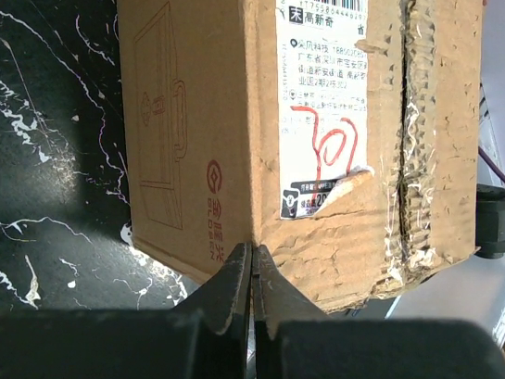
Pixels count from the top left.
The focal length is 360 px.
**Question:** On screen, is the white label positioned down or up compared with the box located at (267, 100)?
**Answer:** Up.

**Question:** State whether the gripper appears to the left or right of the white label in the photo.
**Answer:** Left.

